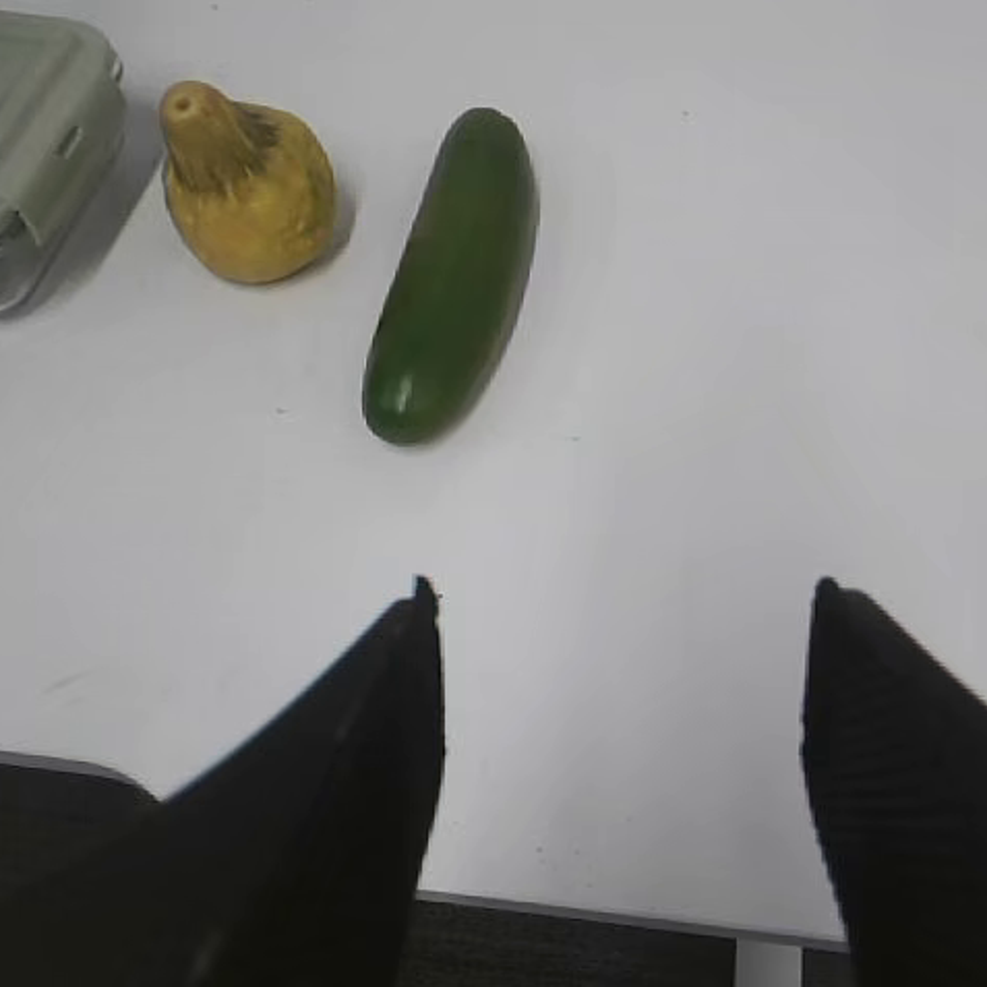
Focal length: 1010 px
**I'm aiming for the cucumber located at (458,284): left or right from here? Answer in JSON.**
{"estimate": "left"}

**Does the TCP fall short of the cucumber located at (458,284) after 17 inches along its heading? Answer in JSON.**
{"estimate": false}

